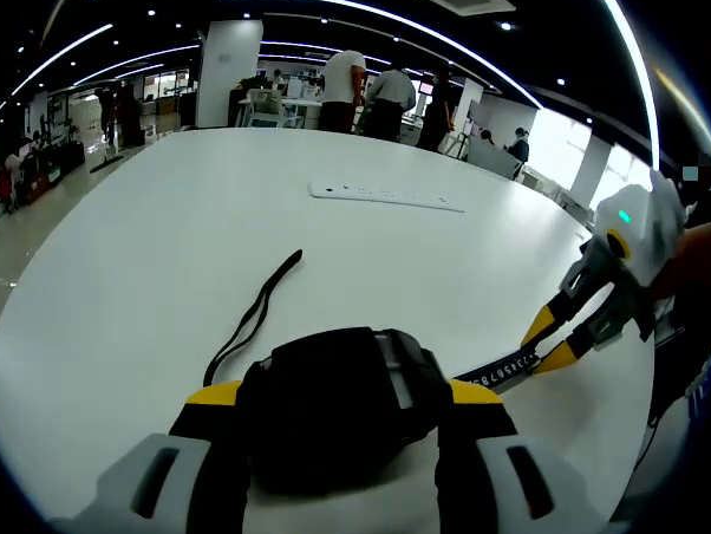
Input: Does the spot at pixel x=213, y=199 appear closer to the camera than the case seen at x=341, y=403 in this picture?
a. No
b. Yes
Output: a
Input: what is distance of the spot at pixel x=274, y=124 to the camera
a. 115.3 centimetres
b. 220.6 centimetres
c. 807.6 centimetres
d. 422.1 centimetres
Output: b
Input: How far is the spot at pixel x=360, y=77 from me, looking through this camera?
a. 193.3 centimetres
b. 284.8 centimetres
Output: a
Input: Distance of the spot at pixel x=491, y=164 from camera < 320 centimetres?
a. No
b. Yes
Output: b
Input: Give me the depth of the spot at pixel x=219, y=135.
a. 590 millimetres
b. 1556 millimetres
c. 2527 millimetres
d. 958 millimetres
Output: a
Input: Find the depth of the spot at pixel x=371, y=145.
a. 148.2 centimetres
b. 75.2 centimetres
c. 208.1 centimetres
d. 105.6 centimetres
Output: b
